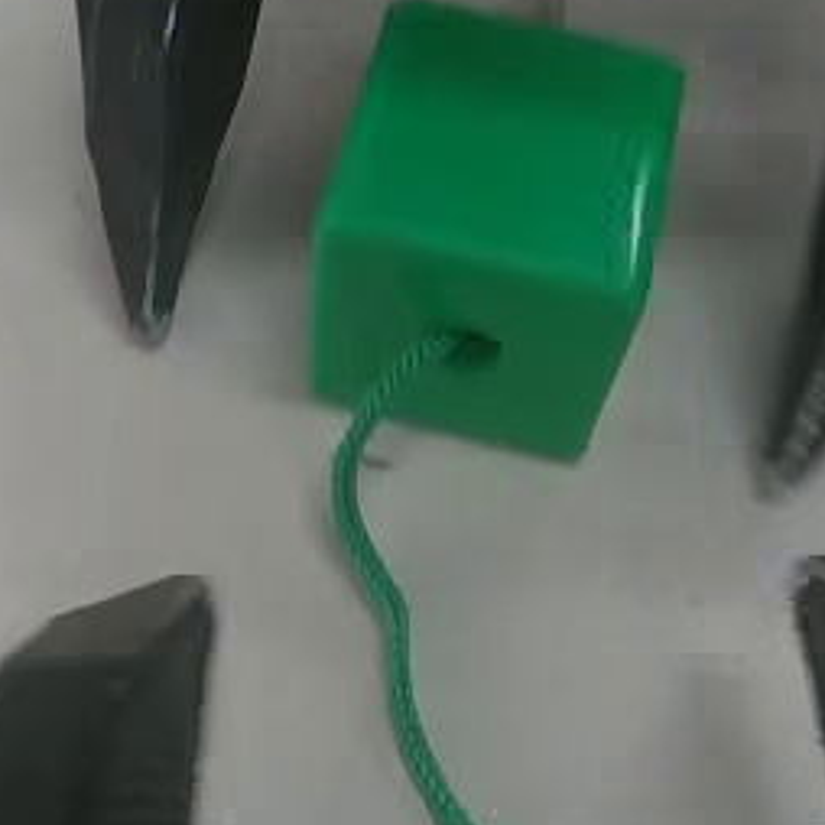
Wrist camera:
Set the gripper width for the green block: how wide is it in centimeters? Reply in plain English.
Side to side, the width of the green block is about 2.7 cm.

Distance of the green block from the lens in centimeters? Reply in plain English.
From the viewpoint of this photo, the green block is 10.8 cm away.

